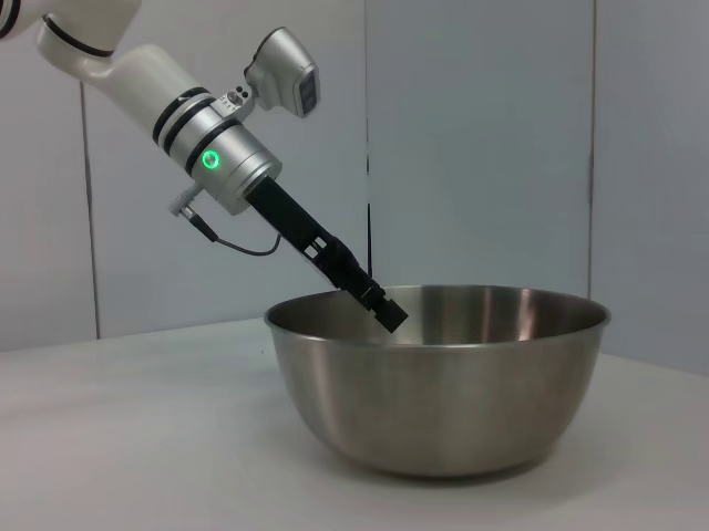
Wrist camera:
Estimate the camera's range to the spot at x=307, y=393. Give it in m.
approx. 0.389 m
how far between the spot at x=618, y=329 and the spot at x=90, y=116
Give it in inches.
approx. 24.2 in
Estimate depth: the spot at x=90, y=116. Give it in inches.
approx. 30.2 in
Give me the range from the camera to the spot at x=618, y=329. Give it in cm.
approx. 66.0 cm
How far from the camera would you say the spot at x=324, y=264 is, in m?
approx. 0.478 m
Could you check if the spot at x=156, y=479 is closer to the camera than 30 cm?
no
